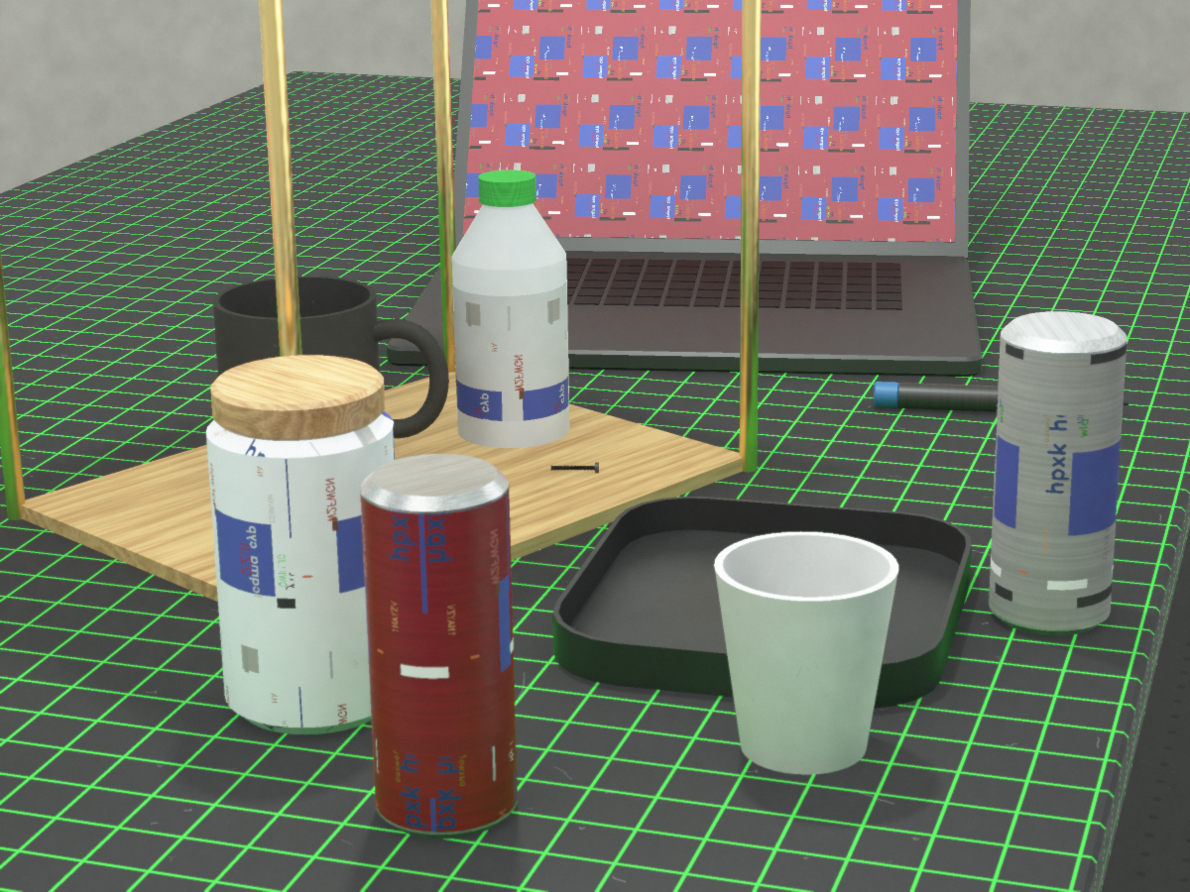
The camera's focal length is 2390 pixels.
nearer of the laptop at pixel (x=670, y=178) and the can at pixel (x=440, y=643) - The can
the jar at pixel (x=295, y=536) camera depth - 36.5 inches
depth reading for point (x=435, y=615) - 33.2 inches
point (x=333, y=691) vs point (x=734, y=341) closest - Point (x=333, y=691)
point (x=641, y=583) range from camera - 43.2 inches
